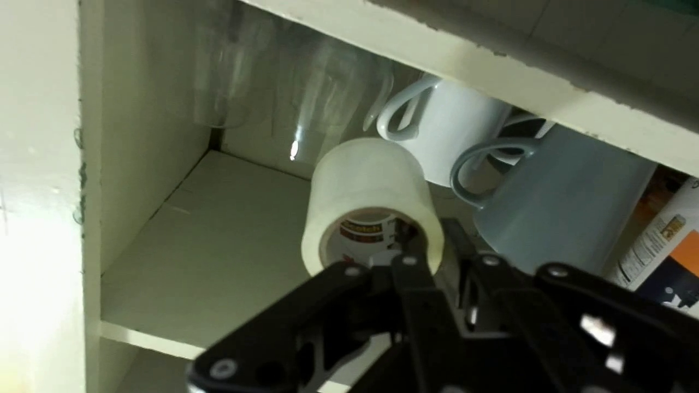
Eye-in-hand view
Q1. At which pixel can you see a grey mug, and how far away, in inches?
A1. (x=562, y=191), 10.7 inches

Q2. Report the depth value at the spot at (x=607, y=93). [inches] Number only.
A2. 8.8

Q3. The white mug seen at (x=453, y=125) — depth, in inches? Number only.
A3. 12.7

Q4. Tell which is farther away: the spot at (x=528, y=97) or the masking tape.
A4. spot at (x=528, y=97)

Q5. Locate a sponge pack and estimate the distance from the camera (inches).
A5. can't see any sponge pack

